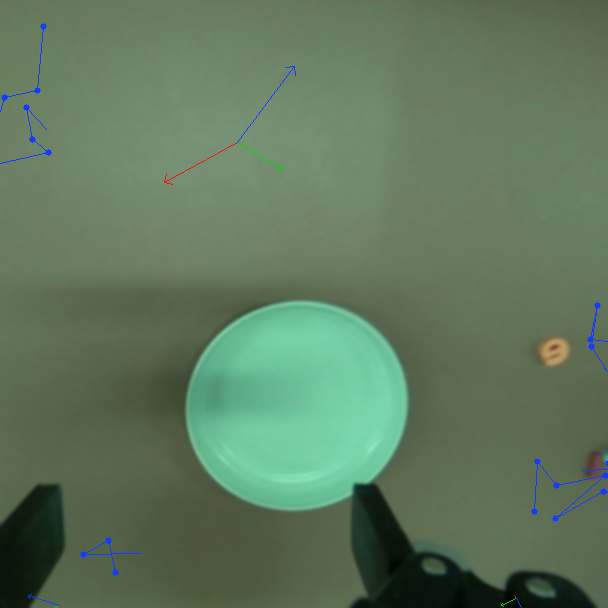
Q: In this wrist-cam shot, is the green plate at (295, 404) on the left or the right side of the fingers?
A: right
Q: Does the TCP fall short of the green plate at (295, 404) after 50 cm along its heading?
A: No
